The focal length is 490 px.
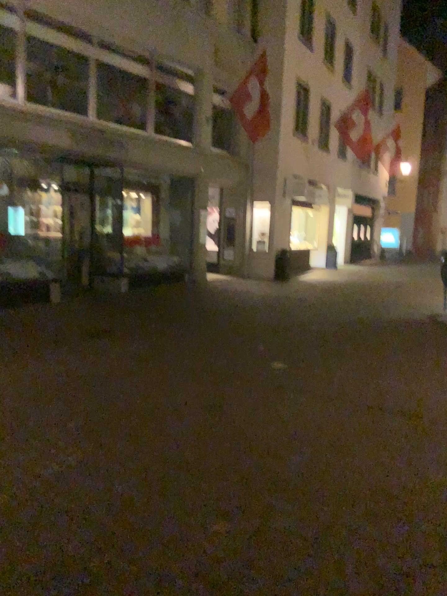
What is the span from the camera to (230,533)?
2566mm

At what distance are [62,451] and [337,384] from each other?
2.67 meters

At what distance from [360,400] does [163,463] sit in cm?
198

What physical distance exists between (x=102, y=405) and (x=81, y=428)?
1.84 feet

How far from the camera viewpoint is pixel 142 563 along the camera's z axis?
93.3 inches

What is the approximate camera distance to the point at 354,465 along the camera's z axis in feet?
10.6

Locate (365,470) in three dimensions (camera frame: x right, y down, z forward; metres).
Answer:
(0.91, 1.14, 3.16)

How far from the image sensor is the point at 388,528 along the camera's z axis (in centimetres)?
254

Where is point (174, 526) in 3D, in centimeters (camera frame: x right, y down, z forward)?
(-26, 126, 265)

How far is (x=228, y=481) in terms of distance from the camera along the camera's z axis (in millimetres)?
3094

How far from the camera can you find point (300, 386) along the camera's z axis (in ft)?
16.1

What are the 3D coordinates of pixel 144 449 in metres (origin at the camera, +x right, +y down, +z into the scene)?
(-0.58, 1.16, 3.64)

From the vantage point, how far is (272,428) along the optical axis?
12.9ft

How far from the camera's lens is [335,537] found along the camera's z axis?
248 centimetres

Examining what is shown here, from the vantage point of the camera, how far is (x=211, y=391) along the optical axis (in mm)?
4918
